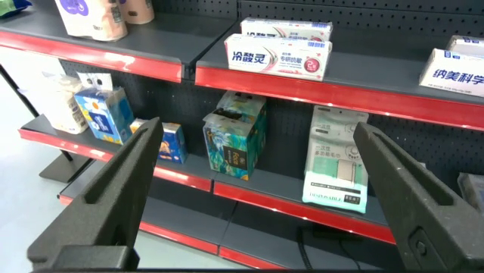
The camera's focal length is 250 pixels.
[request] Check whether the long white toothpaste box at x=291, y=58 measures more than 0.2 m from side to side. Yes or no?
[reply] No.
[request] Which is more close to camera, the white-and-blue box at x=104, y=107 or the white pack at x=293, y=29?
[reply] white pack
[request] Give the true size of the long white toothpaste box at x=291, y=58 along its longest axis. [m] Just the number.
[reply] 0.189
